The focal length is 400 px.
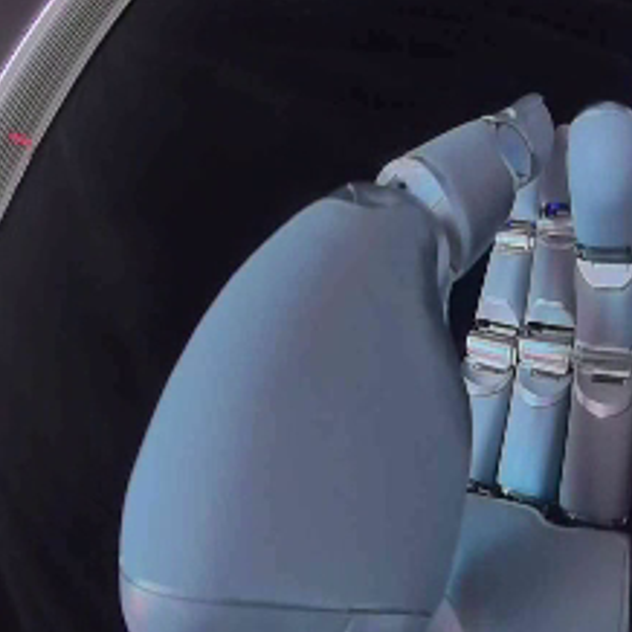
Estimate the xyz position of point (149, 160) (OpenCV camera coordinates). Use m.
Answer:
(-0.381, -0.262, 0.830)

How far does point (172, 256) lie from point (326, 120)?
354mm

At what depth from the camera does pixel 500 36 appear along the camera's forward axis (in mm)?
627

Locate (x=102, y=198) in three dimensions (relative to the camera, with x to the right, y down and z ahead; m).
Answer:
(-0.502, -0.199, 0.849)

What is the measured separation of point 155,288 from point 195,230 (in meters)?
0.116

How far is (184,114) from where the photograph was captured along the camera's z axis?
834 millimetres

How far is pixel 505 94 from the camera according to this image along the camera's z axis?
1.955 ft

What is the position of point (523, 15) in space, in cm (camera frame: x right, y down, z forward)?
(39.8, -49.0, 62.0)

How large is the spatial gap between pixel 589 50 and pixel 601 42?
1.51 inches

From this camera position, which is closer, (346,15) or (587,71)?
(587,71)

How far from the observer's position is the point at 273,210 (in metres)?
0.685

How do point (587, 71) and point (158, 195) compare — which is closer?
point (587, 71)

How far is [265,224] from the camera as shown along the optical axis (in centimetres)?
68.2

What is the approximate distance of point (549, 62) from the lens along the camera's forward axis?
0.582 m

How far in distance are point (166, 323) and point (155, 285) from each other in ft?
0.235

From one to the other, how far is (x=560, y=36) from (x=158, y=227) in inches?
33.98

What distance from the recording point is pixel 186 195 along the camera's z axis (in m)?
0.765

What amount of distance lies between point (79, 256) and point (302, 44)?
2.021 feet

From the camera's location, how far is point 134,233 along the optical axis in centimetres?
78.5

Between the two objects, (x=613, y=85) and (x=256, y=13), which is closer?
(x=613, y=85)

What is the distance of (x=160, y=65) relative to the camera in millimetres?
922
